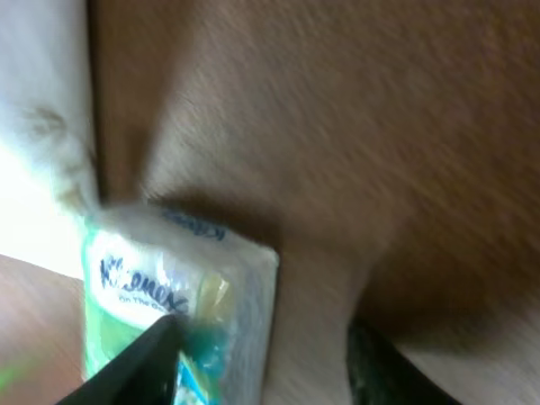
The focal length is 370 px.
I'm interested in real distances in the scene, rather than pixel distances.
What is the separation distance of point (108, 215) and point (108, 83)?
0.042 metres

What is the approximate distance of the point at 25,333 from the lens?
18.7cm

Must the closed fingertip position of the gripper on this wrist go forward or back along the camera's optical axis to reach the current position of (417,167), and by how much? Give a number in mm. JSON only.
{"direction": "back", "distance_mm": 18}

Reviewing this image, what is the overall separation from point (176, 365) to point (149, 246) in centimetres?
2.9

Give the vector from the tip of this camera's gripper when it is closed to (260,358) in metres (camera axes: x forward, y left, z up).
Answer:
(0.011, 0.001, -0.011)

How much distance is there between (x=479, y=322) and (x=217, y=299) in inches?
2.27

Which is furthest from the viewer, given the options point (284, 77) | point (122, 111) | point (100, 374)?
point (122, 111)

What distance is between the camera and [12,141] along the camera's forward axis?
0.312ft

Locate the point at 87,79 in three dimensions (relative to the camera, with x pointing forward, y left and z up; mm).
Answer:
(108, 55, 37)

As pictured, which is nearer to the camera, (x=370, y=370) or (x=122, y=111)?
(x=370, y=370)

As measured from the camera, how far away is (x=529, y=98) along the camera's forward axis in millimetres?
65

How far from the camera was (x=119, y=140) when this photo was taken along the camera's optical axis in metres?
0.115

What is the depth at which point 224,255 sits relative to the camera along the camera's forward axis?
0.089 metres

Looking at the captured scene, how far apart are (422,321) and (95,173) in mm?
106

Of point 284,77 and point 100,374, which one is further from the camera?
point 284,77

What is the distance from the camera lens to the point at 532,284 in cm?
7.3

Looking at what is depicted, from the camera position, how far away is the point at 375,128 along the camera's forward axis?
0.078 metres

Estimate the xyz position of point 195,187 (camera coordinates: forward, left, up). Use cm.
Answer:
(10.6, 2.2, 0.4)

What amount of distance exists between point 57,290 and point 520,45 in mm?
180

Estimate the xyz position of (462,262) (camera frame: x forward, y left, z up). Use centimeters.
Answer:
(7.8, -4.1, -1.3)

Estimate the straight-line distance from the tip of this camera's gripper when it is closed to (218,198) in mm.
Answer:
39

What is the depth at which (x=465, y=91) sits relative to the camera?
0.069 meters

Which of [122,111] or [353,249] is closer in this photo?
[353,249]

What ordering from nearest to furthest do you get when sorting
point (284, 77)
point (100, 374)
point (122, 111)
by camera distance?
point (100, 374)
point (284, 77)
point (122, 111)

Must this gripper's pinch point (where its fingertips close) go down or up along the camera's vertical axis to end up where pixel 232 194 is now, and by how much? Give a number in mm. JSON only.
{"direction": "up", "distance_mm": 37}

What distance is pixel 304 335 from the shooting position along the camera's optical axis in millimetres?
102
